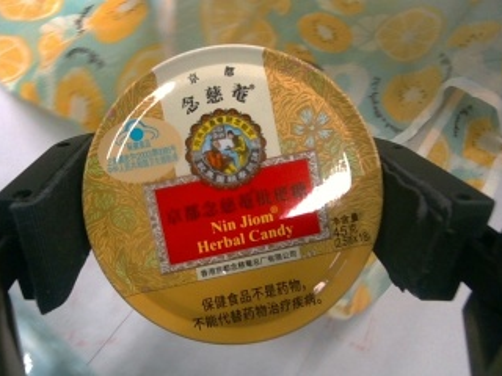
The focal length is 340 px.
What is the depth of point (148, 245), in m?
0.072
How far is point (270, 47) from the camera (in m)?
0.276
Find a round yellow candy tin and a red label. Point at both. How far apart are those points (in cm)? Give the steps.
Round yellow candy tin: pixel (232, 187), depth ≈ 7.1 cm
Red label: pixel (220, 223), depth ≈ 7.2 cm
Gap across the image ≈ 0.8 cm
Depth gap = 7.2 − 7.1 = 0.1 cm
Total distance = √(gap across the image² + depth gap²) = √(0.8² + 0.1²) = 0.8 cm
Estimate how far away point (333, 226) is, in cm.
7.2
